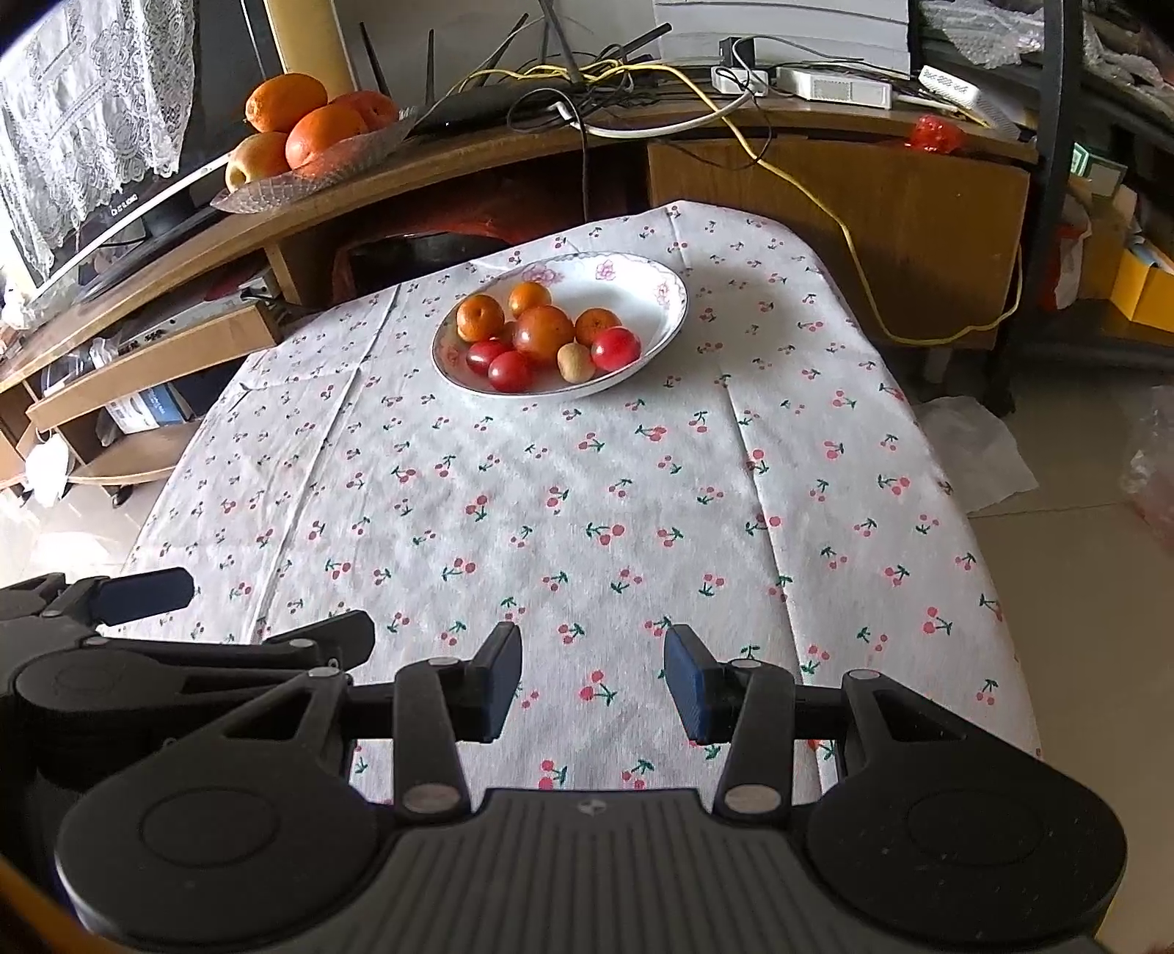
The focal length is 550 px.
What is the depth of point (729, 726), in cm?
9.6
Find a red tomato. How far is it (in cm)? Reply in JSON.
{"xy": [613, 349], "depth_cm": 32.1}
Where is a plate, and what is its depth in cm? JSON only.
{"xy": [642, 289], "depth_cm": 38.9}
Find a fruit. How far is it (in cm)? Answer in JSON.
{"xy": [258, 157], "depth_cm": 38.2}
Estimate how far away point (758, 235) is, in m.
0.428
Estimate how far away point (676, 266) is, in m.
0.435
